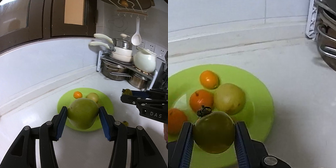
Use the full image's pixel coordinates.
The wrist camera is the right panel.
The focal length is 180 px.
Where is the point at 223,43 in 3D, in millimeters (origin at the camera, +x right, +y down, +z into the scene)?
(-70, -102, 442)

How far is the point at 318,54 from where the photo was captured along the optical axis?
448mm

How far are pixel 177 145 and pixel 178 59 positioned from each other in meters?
0.37

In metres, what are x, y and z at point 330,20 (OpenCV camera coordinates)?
(0.175, -0.131, 0.347)

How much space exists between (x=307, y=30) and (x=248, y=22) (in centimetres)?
16.8

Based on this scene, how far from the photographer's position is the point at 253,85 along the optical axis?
12.99 inches

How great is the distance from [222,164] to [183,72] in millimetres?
209

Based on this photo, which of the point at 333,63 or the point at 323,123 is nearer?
the point at 323,123

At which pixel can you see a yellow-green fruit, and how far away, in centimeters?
(230, 98), 27.2 centimeters

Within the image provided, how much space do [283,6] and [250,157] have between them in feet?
1.42

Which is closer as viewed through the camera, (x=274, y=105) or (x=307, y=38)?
(x=274, y=105)

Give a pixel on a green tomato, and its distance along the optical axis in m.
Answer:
(214,136), 0.106 m

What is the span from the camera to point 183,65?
397 millimetres

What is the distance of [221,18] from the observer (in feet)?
1.35

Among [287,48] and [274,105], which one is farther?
[287,48]

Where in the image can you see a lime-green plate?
[252,87]

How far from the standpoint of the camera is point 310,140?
0.891 ft

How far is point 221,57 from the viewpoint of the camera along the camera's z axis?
1.383 ft

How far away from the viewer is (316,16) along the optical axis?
43.5 cm

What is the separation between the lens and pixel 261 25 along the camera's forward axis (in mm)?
454
